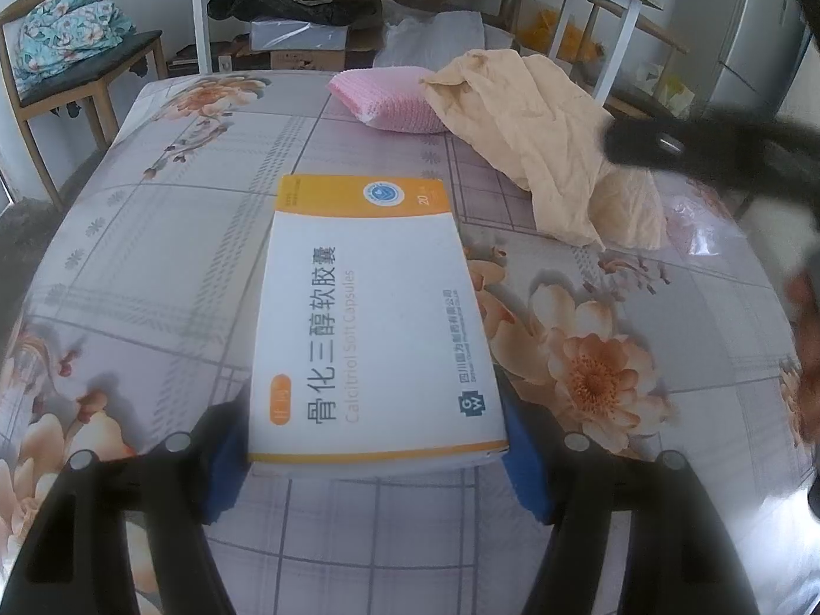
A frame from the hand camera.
Query: Which is closer to where the photo was taken from, the cardboard box at (375, 373) or the beige cloth at (519, 110)? Return JSON.
Result: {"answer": "cardboard box"}
Query: Give me the width of the cardboard box at (375, 373), please. Measure in metres. Return JSON.
Result: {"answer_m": 0.068}
